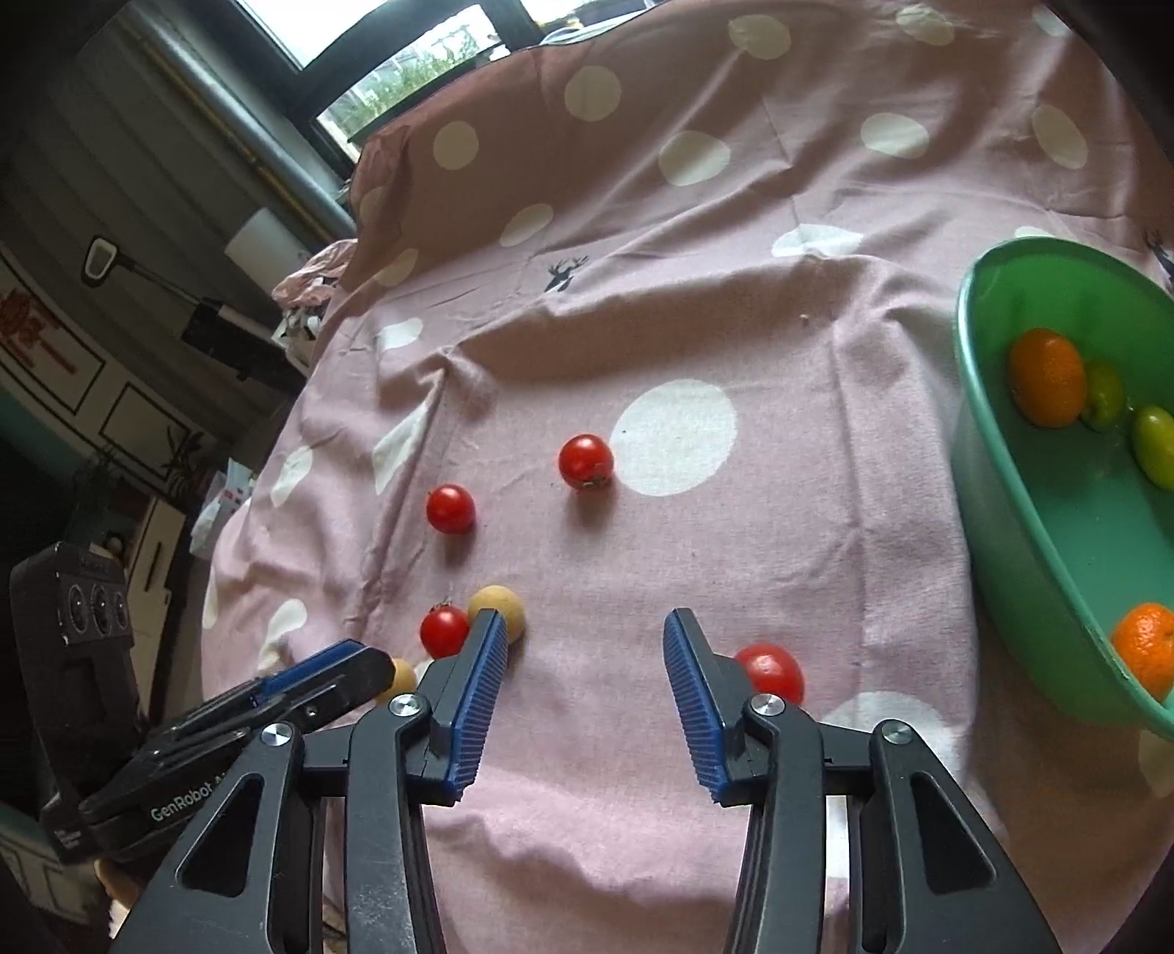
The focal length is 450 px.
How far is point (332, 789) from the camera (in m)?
0.063
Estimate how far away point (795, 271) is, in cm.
20.1
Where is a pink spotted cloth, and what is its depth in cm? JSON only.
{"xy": [695, 236], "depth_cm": 28.4}
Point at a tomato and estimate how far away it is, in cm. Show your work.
Pixel: (585, 459)
Endpoints: (558, 461), (613, 461)
Size in pixels = 613 − 558 = 55 px
Physical size ≈ 2.7 cm
Depth = focal length × physical size / size in pixels = 450 × 2.7 / 55 = 22.1 cm
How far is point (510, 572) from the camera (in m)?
0.230
